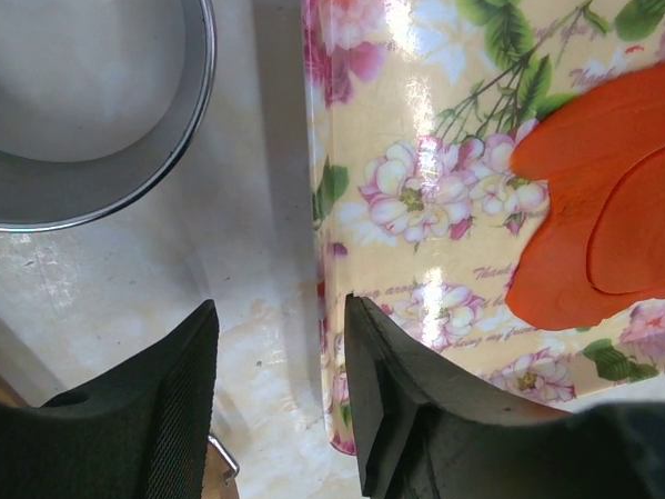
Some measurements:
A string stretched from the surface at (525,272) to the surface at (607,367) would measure 8.1 centimetres.
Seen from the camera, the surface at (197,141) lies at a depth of 12.7 centimetres.
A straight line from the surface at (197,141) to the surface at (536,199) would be 11.5 centimetres long.
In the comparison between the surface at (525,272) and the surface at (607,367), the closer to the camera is the surface at (525,272).
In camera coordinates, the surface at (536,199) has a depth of 17.1 centimetres.
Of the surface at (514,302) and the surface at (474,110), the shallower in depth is the surface at (474,110).
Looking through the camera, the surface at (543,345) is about 21.7 centimetres away.
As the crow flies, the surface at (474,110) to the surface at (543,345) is 12.0 centimetres.
